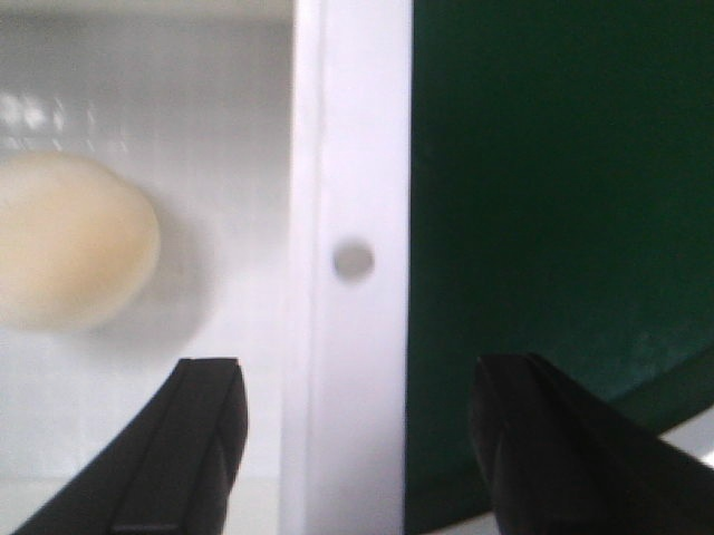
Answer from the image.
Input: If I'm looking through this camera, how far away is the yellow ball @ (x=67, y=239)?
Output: Roughly 229 mm.
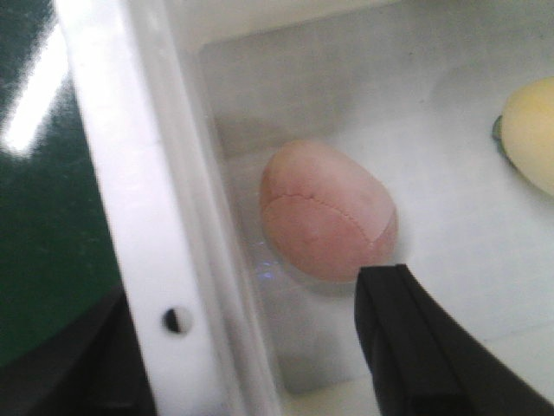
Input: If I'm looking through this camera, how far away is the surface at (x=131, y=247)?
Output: Roughly 87 mm.
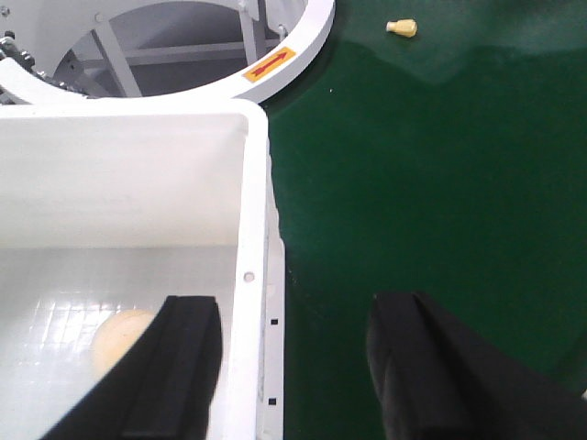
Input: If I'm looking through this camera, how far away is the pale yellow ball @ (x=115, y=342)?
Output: Roughly 402 mm.
